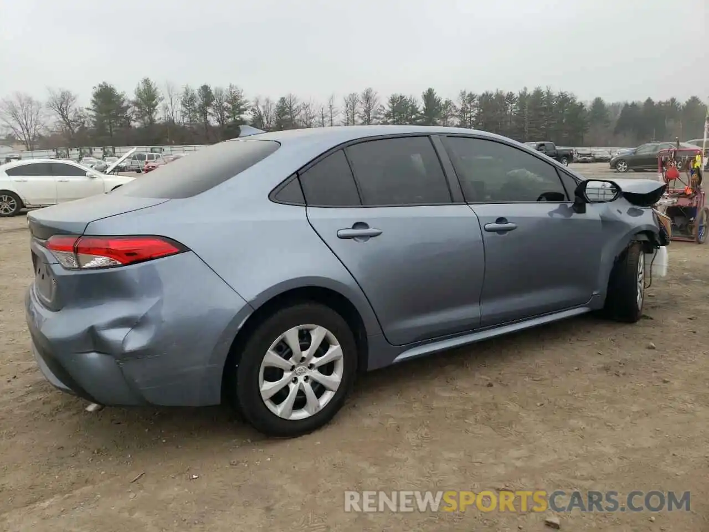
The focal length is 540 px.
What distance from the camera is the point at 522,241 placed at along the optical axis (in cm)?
355

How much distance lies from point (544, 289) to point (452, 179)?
1059 mm

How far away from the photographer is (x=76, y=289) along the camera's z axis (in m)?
2.38

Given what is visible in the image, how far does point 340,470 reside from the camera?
8.25ft

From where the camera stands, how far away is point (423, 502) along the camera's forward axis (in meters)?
2.29

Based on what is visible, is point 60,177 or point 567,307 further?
point 60,177

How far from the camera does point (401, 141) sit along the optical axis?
3.30m

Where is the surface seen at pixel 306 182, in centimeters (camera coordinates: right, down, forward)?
(-25, -44, 285)

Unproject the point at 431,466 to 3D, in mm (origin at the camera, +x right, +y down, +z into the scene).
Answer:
(358, 934, 2535)

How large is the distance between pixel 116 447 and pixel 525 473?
2011 millimetres

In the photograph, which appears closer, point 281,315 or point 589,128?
point 281,315

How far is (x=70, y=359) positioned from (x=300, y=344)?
1033 millimetres

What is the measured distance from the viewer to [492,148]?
3.68 meters

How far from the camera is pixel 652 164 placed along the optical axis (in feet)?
91.0

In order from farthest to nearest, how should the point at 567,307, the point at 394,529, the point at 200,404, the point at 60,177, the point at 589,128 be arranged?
the point at 589,128, the point at 60,177, the point at 567,307, the point at 200,404, the point at 394,529

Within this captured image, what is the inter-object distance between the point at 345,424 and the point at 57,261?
5.38 feet

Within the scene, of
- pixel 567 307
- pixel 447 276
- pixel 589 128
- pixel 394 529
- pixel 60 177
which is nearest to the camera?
pixel 394 529

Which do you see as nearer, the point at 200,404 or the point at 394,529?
the point at 394,529

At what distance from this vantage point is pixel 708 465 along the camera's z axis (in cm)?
250

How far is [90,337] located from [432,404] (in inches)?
73.0

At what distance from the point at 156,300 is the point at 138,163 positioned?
130 ft

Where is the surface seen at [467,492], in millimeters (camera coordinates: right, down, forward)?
(488, 978, 2344)

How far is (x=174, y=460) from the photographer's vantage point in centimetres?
264
